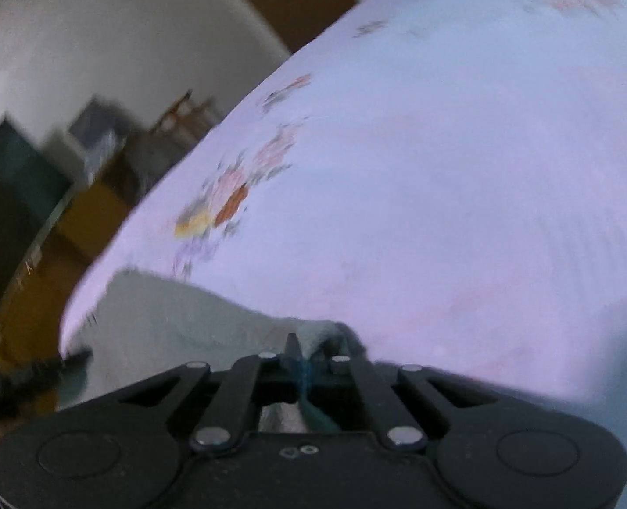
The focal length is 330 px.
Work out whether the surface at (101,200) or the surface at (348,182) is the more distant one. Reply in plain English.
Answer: As for the surface at (101,200) and the surface at (348,182), the farther away is the surface at (101,200).
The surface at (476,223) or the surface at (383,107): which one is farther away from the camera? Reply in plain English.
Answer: Between the surface at (476,223) and the surface at (383,107), the one lying at greater depth is the surface at (383,107).
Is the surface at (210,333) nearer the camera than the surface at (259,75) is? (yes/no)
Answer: yes
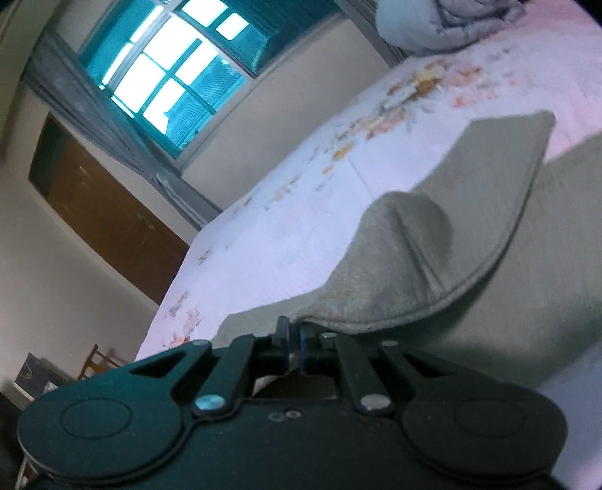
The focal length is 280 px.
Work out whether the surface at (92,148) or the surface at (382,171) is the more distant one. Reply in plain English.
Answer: As for the surface at (92,148) and the surface at (382,171), the farther away is the surface at (92,148).
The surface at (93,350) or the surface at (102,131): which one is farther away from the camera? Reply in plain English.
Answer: Between the surface at (93,350) and the surface at (102,131), the one lying at greater depth is the surface at (93,350).
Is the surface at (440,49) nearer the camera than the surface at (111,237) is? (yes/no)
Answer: yes
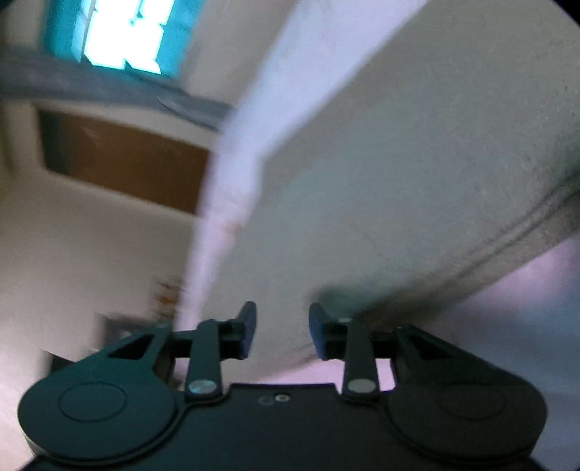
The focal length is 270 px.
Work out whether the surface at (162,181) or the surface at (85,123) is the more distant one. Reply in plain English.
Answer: As for the surface at (162,181) and the surface at (85,123), the farther away is the surface at (162,181).
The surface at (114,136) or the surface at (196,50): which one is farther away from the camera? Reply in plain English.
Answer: Between the surface at (114,136) and the surface at (196,50), the one lying at greater depth is the surface at (114,136).
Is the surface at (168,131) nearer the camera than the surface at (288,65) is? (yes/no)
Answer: no
